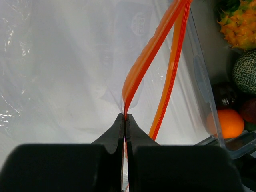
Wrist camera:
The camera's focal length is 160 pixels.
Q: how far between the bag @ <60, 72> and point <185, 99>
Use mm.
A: approx. 283 millimeters
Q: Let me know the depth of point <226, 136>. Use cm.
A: approx. 34.8 centimeters
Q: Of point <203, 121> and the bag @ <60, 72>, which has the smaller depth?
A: the bag @ <60, 72>
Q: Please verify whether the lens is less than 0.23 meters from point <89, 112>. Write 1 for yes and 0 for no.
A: 0
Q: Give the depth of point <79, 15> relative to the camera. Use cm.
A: approx. 27.7 centimeters
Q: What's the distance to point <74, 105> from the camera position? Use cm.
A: approx. 31.0 centimeters
